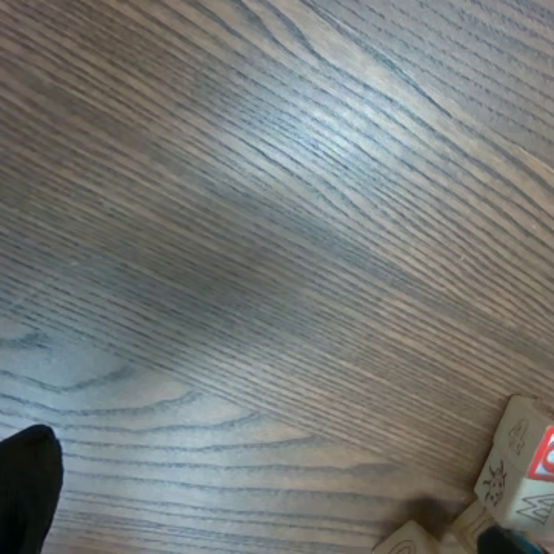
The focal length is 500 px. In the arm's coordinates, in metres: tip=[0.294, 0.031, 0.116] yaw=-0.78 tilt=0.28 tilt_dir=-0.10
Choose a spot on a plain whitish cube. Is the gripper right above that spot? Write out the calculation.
Plain whitish cube: at (520, 499)
Spot straight below the gripper: (249, 276)
Gap right in the image ≈ 0.127 m
Gap up in the image ≈ -0.113 m
Image right, in the arm's axes = (cos(yaw), sin(yaw)) = (cos(-0.78), sin(-0.78)) = (0.711, -0.703)
Image up, in the arm's axes = (-sin(yaw), cos(yaw)) = (0.703, 0.711)
Move = gap right × image right + gap up × image up = 0.127 × (0.711, -0.703) + (-0.113) × (0.703, 0.711) = (0.011, -0.170) m
New position = tip + move = (0.294, 0.031) + (0.011, -0.170) = (0.305, -0.139) m
Length of the move = √(0.011² + (-0.170)²) = 0.170 m
Lined up (within 0.02 m)? 0.170 ≥ 0.02, so no
